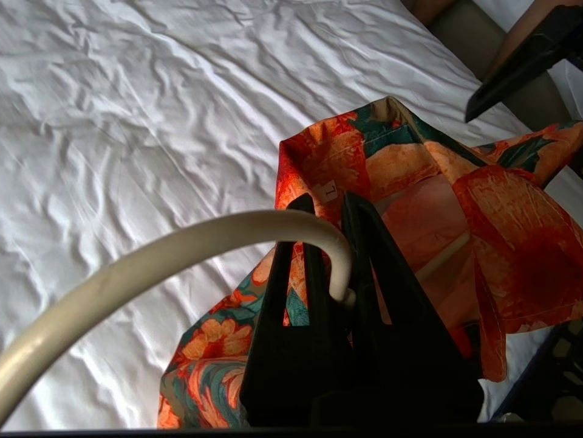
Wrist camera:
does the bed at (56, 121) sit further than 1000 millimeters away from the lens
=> no
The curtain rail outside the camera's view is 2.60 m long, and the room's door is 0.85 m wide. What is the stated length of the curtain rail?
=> 2.60 m
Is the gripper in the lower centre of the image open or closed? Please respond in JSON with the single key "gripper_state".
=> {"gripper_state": "closed"}
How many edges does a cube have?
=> Twelve edges.
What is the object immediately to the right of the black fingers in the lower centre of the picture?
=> A floral-patterned garment.
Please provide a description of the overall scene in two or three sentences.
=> A black robotic gripper is positioned over a floral garment in orange, red and green, which lies on rumpled white bedding. A thick, cream-coloured curved rod extends from the left edge of the image to the gripper. Part of another black device is visible at the upper right.
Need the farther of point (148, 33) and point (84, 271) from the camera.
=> point (148, 33)
